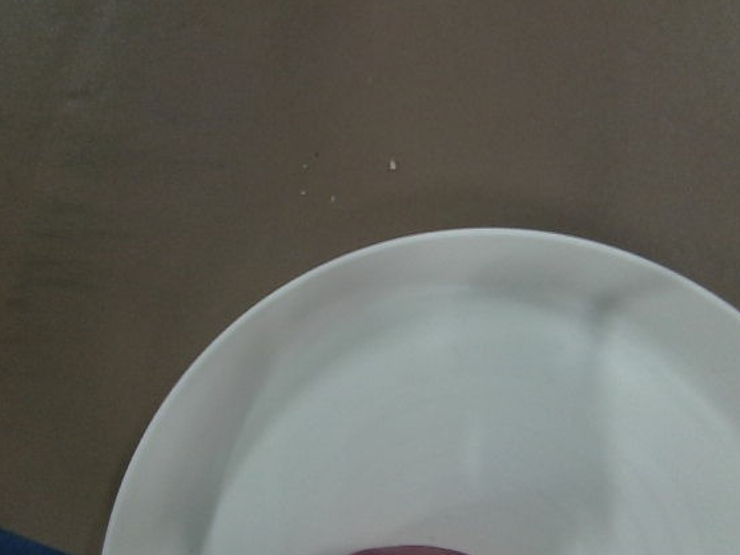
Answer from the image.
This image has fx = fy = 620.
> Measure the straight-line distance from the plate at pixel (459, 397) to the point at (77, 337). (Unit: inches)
4.2
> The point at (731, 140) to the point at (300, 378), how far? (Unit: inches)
5.2
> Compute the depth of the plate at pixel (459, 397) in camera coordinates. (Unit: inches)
6.4
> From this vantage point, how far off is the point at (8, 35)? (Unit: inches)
7.3
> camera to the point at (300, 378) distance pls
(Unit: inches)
6.3
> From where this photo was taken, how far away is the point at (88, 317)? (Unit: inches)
6.8
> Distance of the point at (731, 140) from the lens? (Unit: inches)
6.7
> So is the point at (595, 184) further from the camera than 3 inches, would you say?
yes
